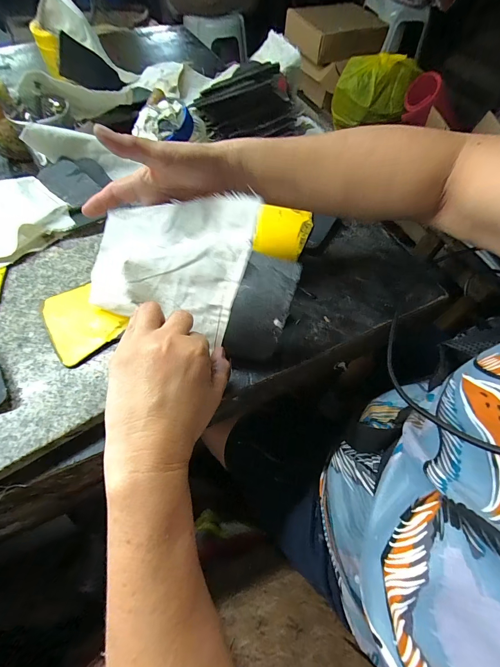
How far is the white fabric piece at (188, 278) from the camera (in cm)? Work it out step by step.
Edge pixels: (259, 198), (211, 348)
Real span ~ 15.5 cm
Apparent span = sqrt((259 - 211)**2 + (348 - 198)**2) = 157 px
Focal length ~ 300 px
Depth = focal length * real span / apparent span = 300 * 15.5 / 157 = 29.6 cm
